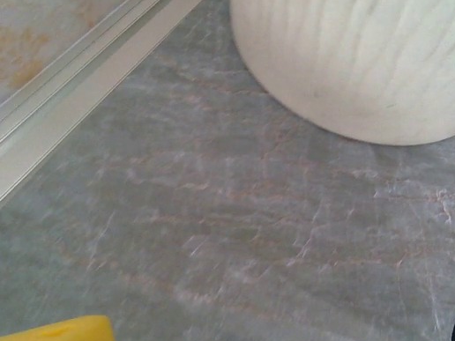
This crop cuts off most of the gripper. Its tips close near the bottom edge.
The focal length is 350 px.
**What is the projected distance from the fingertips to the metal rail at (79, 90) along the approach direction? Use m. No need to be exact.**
Still 0.16m.

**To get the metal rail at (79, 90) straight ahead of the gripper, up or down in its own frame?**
Shift up.

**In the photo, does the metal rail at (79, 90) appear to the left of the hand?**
yep

